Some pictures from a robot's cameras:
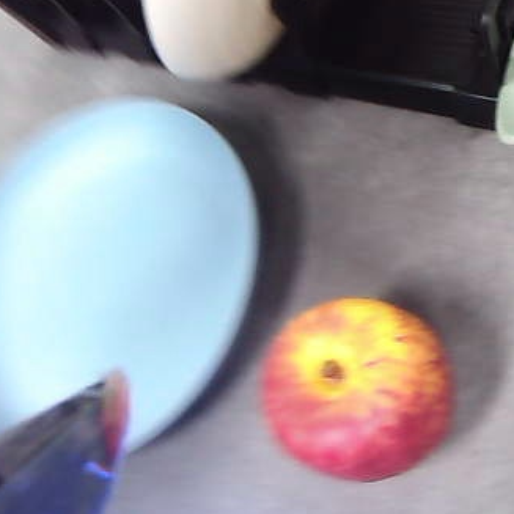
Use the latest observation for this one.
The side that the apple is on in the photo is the right.
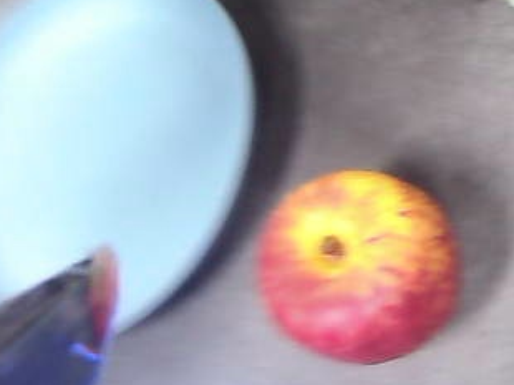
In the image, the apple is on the right.
